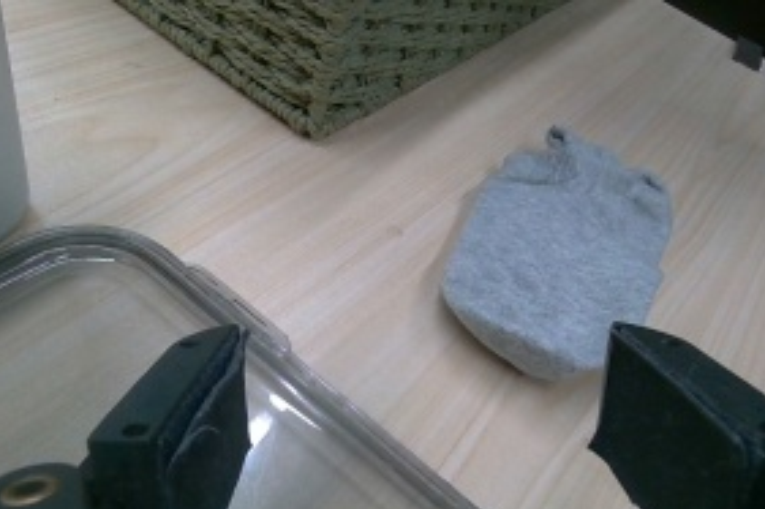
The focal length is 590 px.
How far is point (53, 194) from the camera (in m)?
0.19
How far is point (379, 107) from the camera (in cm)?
26.1
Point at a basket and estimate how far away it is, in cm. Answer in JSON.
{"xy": [322, 58], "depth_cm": 21.0}
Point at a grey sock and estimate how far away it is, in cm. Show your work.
Position in the image: (554, 265)
Edge pixels: (474, 216), (649, 303)
Span in the image = √((649 − 474)² + (303 − 216)²) = 195 px
True span ≈ 7.2 cm
Depth = focal length × true span / span in the image = 590 × 7.2 / 195 = 21.8 cm
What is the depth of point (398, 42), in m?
0.24
